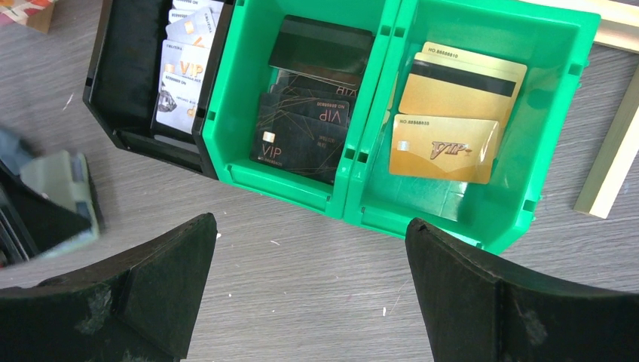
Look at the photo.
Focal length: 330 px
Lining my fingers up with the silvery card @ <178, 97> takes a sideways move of 0.138 m to the left.
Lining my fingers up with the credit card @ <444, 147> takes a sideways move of 0.116 m to the right.
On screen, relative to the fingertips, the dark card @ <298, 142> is higher.
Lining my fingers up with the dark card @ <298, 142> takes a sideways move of 0.012 m to the left.
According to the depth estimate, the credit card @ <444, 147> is 0.284 m from the camera.
